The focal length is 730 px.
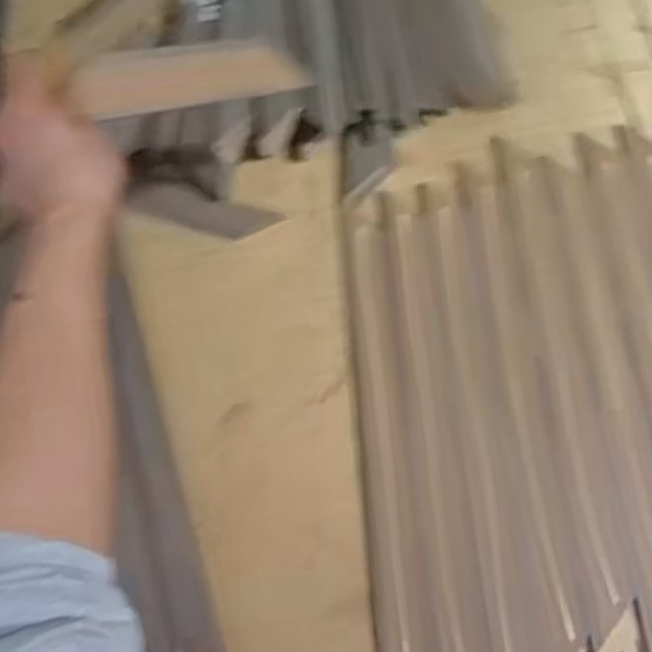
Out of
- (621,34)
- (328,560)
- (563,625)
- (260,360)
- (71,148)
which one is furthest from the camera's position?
(621,34)

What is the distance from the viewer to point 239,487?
2.361 ft

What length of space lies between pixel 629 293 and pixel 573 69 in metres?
0.300

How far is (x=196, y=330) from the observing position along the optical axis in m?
0.768

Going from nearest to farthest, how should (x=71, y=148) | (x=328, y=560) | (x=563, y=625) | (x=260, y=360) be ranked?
(x=71, y=148), (x=563, y=625), (x=328, y=560), (x=260, y=360)

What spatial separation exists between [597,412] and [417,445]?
173mm

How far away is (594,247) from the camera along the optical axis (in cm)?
74.5

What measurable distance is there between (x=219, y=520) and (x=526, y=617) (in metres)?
0.295

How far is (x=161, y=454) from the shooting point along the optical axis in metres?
0.736

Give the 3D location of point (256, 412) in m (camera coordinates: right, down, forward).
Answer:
(-0.067, 0.087, 0.742)

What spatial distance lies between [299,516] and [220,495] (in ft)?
0.264

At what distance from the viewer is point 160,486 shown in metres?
0.727

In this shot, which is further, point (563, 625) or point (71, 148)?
point (563, 625)

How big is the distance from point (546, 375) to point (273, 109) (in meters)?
0.415

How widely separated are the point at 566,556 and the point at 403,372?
0.226 meters

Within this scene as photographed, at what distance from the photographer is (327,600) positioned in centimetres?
67.3

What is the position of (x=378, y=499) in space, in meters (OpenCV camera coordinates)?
(0.051, 0.161, 0.680)

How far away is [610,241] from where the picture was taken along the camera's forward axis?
0.744 m

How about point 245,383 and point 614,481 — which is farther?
point 245,383

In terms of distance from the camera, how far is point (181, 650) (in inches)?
26.62

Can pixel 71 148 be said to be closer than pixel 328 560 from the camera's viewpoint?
Yes

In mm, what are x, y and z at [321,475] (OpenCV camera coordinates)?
(-2, 144, 710)

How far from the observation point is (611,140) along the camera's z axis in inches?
31.02
